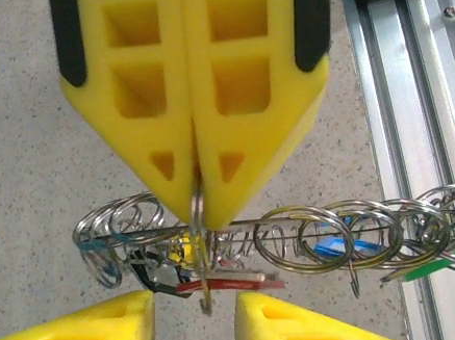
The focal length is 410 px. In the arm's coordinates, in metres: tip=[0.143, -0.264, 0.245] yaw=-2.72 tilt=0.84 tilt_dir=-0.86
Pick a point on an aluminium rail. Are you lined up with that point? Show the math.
Aluminium rail: at (438, 71)
Spot straight below the gripper: (289, 305)
Error right in the picture ~ 0.126 m
Error up in the picture ~ 0.175 m
Picture right, in the arm's axes = (cos(yaw), sin(yaw)) = (cos(-2.72), sin(-2.72)) = (-0.912, -0.409)
Picture up, in the arm's axes = (-sin(yaw), cos(yaw)) = (0.409, -0.912)
Move = error right * picture right + error up * picture up = 0.126 * (-0.912, -0.409) + 0.175 * (0.409, -0.912) = (-0.043, -0.211) m
Target = tip + move = (0.143, -0.264) + (-0.043, -0.211) = (0.100, -0.475) m
Length of the move = sqrt((-0.043)**2 + (-0.211)**2) = 0.215 m
Lined up (within 0.02 m)? 0.215 >= 0.02, so no
